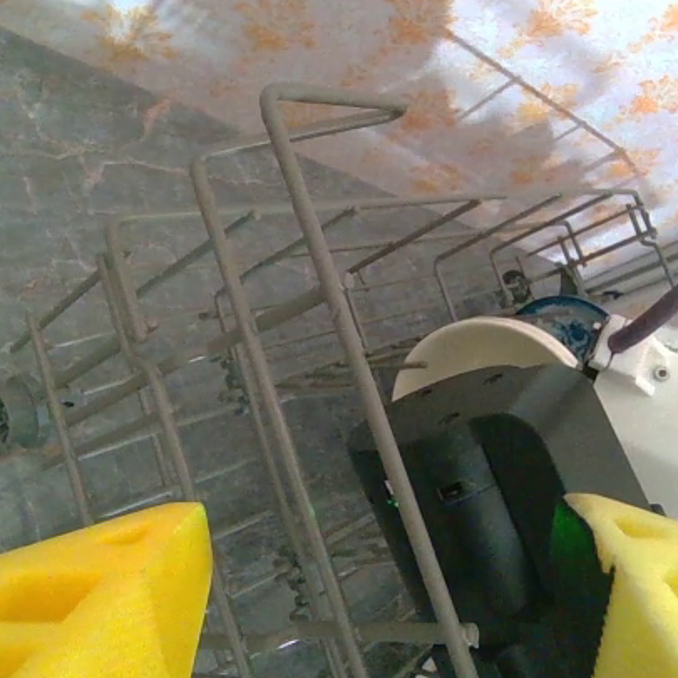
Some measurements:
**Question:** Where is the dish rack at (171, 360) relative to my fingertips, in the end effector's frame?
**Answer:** 2.6in left, 1.5in down, 4.2in forward

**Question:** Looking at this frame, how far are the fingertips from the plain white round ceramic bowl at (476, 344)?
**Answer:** approximately 10.9in

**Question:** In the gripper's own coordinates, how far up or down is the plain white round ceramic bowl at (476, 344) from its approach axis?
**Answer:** 4.5in down

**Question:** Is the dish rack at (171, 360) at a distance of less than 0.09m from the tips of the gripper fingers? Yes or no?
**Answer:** no

